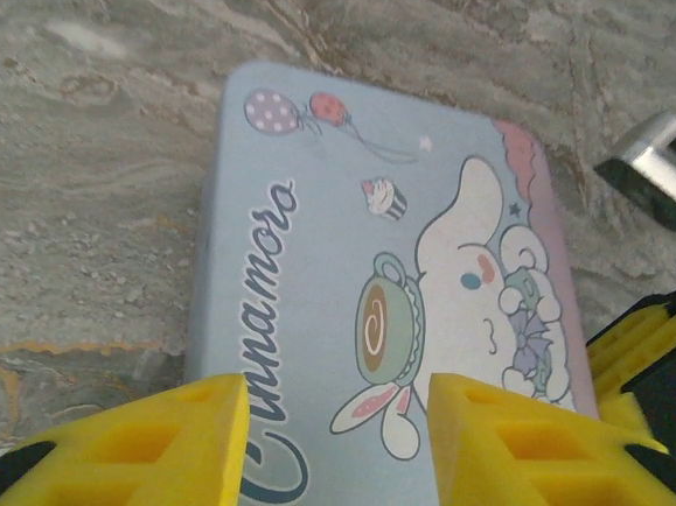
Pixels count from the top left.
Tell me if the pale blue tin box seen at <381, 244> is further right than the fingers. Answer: yes
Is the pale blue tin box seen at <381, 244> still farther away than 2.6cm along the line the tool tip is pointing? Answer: yes
